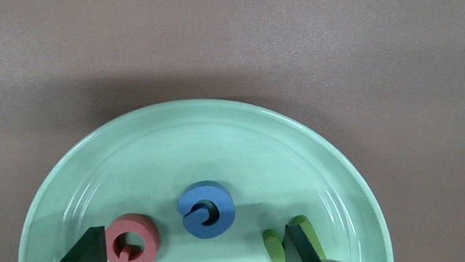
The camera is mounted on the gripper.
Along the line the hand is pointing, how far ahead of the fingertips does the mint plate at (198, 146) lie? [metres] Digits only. 0.011
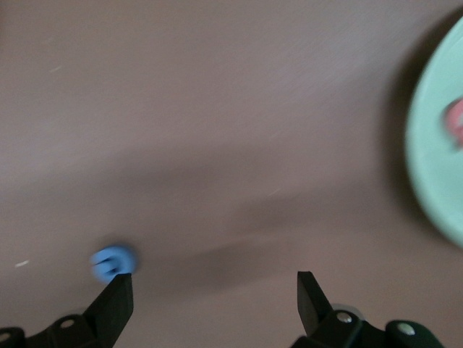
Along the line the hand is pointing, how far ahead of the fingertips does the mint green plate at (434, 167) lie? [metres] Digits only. 0.049
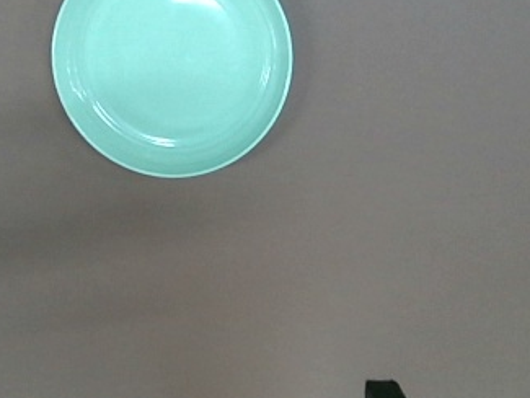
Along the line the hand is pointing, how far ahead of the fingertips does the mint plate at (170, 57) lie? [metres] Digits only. 0.390
